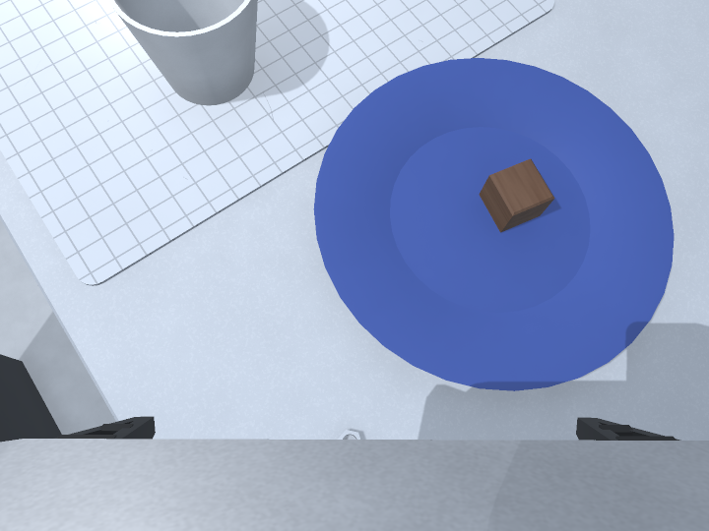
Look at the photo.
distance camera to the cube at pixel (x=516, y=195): 357 mm
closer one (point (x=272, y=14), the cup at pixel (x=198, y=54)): The cup at pixel (x=198, y=54)
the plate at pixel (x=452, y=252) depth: 375 mm
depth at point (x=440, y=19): 439 mm
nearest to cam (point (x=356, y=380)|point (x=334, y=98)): Point (x=356, y=380)
